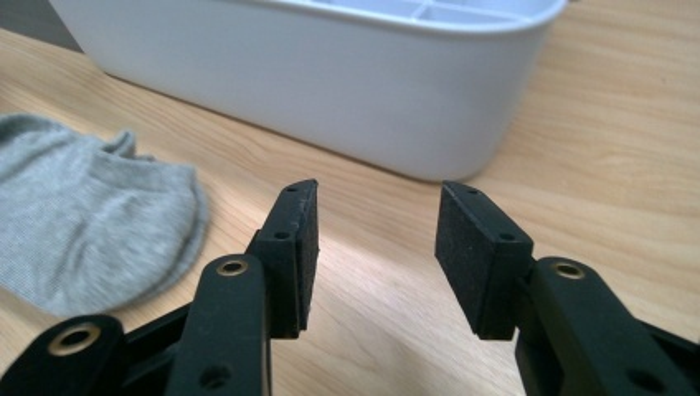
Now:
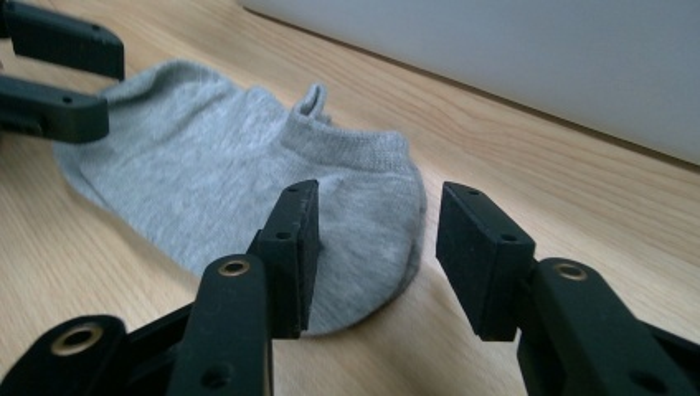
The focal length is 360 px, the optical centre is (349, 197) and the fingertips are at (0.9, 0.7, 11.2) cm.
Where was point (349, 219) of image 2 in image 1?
[135, 225]
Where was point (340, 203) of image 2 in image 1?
[131, 214]
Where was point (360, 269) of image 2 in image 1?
[133, 260]
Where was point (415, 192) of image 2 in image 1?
[191, 205]
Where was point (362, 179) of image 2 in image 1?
[152, 197]
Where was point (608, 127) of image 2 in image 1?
[364, 153]
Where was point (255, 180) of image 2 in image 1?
[64, 204]
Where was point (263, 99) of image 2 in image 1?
[91, 144]
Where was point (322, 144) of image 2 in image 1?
[120, 172]
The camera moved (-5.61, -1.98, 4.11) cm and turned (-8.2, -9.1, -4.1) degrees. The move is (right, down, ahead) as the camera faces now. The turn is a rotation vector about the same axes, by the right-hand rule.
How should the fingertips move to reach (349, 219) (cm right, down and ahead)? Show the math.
Match in image 1: (135, 225)
Lens distortion: small
With the camera's turn undone = (135, 225) rotated by (8.2, 9.1, 4.1) degrees = (206, 161)
Disparity in x = 206 - 349 = -143 px
Pixels from centre = 206 - 349 = -143 px
Depth = (focal length * move right - pixels from centre * move ahead) / disparity = (360 * (-5.61) - (-143) * 4.11) / (-143) = (-2019.6 - (-587.73)) / (-143) = -1431.87 / (-143) = 10.0 cm
Right of the camera = (x - centre x) * depth / focal length = (349 - 349) * 10.0 / 360 = 0.0 cm
Down from the camera = (y - centre y) * depth / focal length = (219 - 197) * 10.0 / 360 = 0.6 cm
Offset = (right, down, depth) - fingertips = (0.0, 0.6, 10.0) - (0.9, 0.7, 11.2) = (-0.9, -0.1, -1.2) cm
Would the fingertips close on that exact spot? yes
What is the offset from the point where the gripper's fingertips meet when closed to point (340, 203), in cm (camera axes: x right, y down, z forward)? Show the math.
Match in image 1: (131, 214)
Lens distortion: small
With the camera's turn undone = (131, 214) rotated by (8.2, 9.1, 4.1) degrees = (203, 150)
Disparity in x = 203 - 340 = -137 px
Pixels from centre = 203 - 349 = -146 px
Depth = (focal length * move right - pixels from centre * move ahead) / disparity = (360 * (-5.61) - (-146) * 4.11) / (-137) = (-2019.6 - (-600.06)) / (-137) = -1419.54 / (-137) = 10.4 cm
Right of the camera = (x - centre x) * depth / focal length = (340 - 349) * 10.4 / 360 = -0.3 cm
Down from the camera = (y - centre y) * depth / focal length = (203 - 197) * 10.4 / 360 = 0.2 cm
Offset = (right, down, depth) - fingertips = (-0.3, 0.2, 10.4) - (0.9, 0.7, 11.2) = (-1.2, -0.5, -0.8) cm
Would the fingertips close on that exact spot? yes
